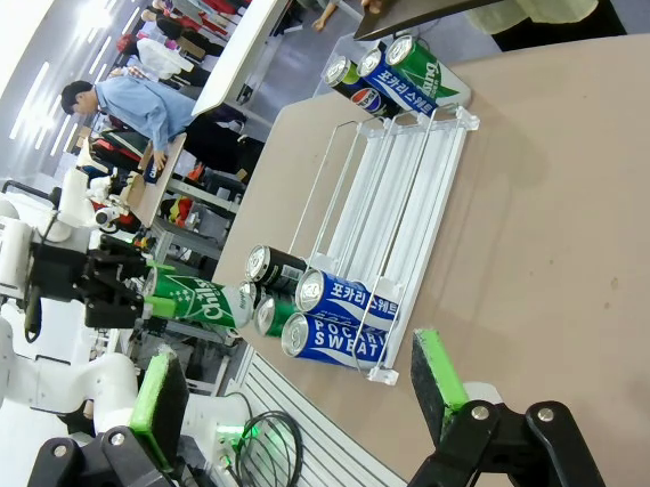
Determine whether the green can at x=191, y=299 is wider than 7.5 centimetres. No.
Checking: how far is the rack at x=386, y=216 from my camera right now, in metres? The range from the camera to the rack at x=386, y=216 is 0.62 metres.
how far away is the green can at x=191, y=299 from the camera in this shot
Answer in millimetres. The green can at x=191, y=299 is at a depth of 473 millimetres.
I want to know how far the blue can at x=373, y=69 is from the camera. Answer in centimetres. The estimated depth of the blue can at x=373, y=69 from the camera is 55 centimetres.
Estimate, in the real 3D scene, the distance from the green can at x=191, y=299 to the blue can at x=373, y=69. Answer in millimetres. The Euclidean distance from the green can at x=191, y=299 to the blue can at x=373, y=69 measures 394 millimetres.
